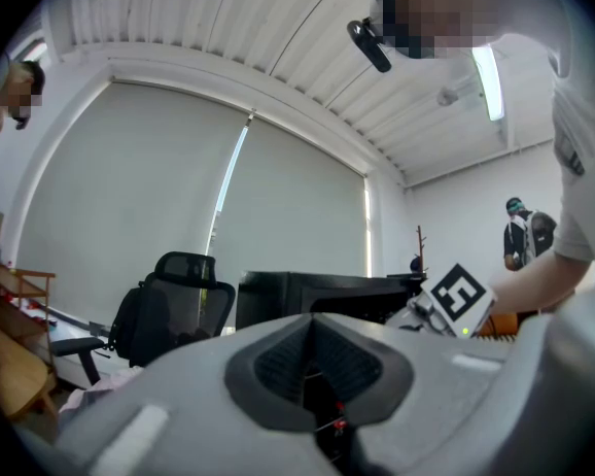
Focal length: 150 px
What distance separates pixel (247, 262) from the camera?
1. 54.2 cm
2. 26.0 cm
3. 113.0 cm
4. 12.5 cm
3

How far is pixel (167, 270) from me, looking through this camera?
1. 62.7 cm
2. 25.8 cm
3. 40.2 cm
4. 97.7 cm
1

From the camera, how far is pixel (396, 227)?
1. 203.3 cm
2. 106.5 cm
1

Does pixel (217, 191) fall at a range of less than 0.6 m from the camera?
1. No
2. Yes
1

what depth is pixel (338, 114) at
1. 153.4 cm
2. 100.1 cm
1

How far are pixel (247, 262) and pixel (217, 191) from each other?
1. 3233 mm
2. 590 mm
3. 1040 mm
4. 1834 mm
2

